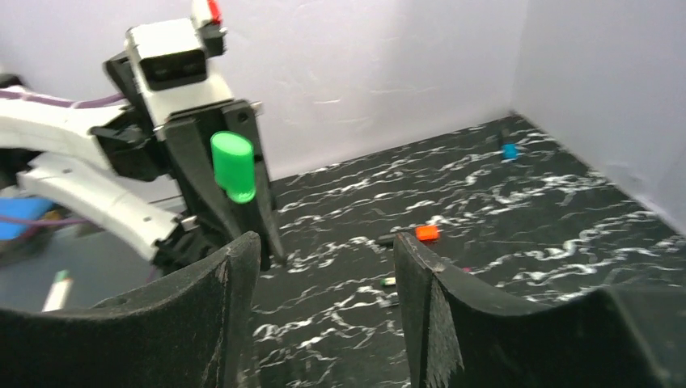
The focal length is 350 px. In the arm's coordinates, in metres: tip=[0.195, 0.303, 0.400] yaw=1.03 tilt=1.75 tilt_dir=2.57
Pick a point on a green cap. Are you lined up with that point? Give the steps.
Green cap: at (233, 166)
Going straight down, the gripper lands: below the image
Error right in the image ≈ -0.053 m
Error up in the image ≈ 0.061 m
Image right, in the arm's axes = (cos(yaw), sin(yaw)) = (cos(1.03), sin(1.03)) = (0.515, 0.857)
Image up, in the arm's axes = (-sin(yaw), cos(yaw)) = (-0.857, 0.515)
Move = error right × image right + error up × image up = -0.053 × (0.515, 0.857) + 0.061 × (-0.857, 0.515) = (-0.080, -0.014) m
Goal = tip + move = (0.195, 0.303) + (-0.080, -0.014) = (0.115, 0.289) m
Distance to move = √((-0.080)² + (-0.014)²) = 0.081 m
Lined up (within 0.02 m)? 0.081 ≥ 0.02, so no
